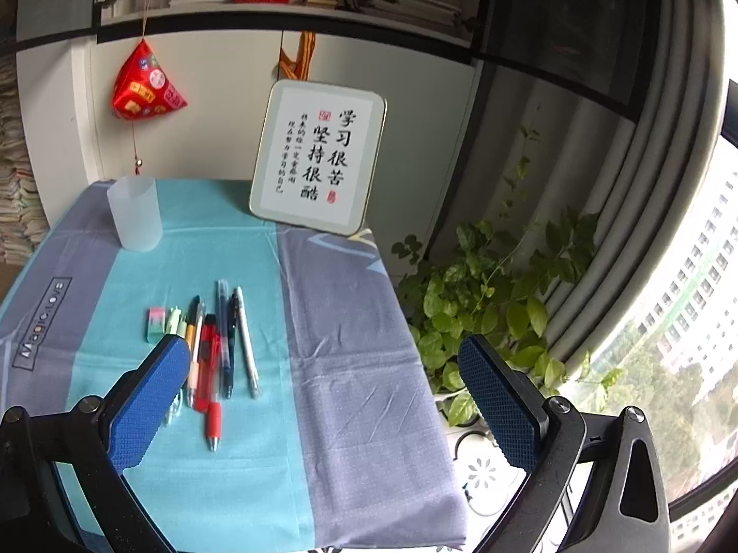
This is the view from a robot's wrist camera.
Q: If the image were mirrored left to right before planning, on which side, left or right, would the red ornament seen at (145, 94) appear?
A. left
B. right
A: B
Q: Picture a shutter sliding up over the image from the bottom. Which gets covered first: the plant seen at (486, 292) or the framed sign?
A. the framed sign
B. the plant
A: B
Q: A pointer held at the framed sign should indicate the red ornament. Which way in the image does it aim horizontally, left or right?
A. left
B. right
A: A
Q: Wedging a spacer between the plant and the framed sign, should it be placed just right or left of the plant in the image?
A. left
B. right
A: A
